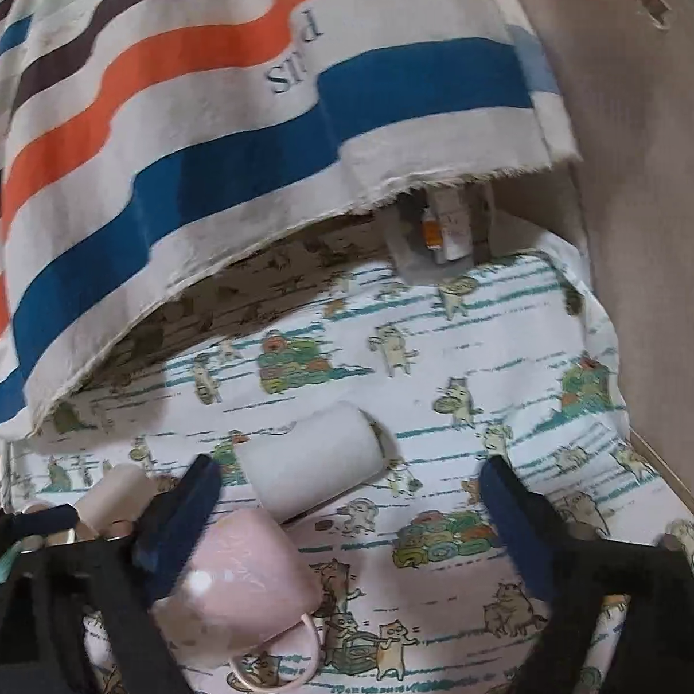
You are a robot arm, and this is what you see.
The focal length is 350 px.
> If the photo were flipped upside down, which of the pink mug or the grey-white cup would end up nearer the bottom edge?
the grey-white cup
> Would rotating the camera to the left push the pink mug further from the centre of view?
no
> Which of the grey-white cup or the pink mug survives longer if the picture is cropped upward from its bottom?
the grey-white cup
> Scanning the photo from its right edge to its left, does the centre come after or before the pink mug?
before
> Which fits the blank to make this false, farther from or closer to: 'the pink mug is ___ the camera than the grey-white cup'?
farther from
